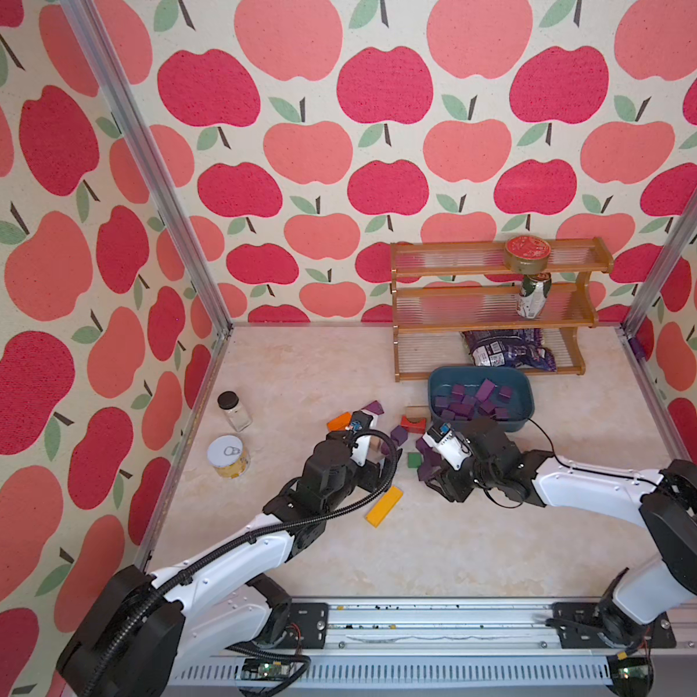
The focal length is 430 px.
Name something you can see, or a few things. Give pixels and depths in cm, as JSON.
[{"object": "small green white bottle", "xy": [534, 290], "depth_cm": 96.3}, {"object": "red lidded tin can", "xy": [530, 254], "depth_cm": 90.4}, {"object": "glass jar black lid", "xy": [229, 401], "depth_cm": 94.6}, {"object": "wooden three-tier shelf", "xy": [456, 305], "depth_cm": 121.1}, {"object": "yellow can white lid", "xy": [226, 454], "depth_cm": 91.0}, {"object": "aluminium base rail", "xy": [336, 648], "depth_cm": 73.9}]
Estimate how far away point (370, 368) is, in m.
1.13
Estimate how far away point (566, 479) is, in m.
0.59
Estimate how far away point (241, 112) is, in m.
0.84
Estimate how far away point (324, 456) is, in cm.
64.0
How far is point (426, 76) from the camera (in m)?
0.81
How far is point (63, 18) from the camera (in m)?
0.69
